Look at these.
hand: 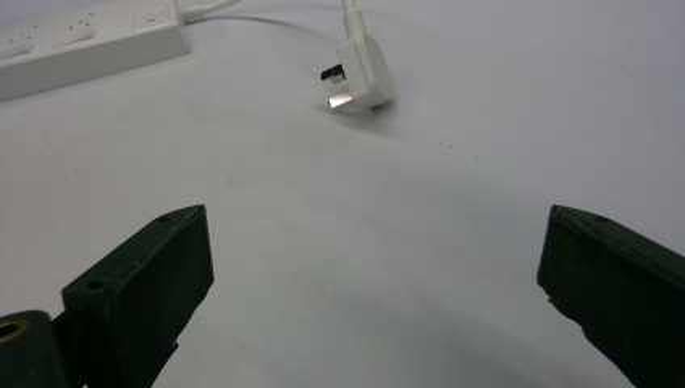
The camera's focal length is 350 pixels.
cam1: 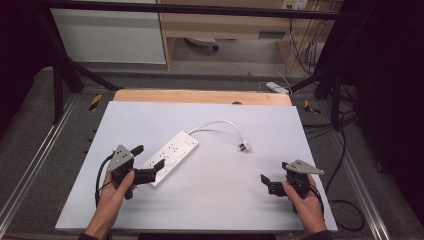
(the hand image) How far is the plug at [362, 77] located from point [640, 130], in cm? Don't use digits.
Fifteen centimetres.
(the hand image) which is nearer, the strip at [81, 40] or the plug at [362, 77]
The plug.
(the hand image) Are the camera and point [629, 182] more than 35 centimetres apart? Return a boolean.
False
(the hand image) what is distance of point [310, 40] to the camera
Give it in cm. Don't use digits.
Twenty-eight centimetres.
